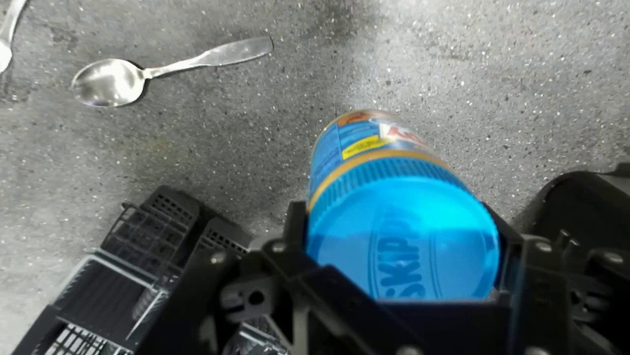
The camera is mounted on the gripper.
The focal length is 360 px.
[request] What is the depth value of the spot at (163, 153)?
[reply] The spot at (163, 153) sits about 346 mm away.
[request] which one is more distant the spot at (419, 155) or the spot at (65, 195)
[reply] The spot at (65, 195).
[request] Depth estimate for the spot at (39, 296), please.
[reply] Roughly 424 mm.
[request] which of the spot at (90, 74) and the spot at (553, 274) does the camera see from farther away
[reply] That's the spot at (90, 74).
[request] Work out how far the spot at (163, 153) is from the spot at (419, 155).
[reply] That's roughly 280 mm.
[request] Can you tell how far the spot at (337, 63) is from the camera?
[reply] I'd say 309 mm.
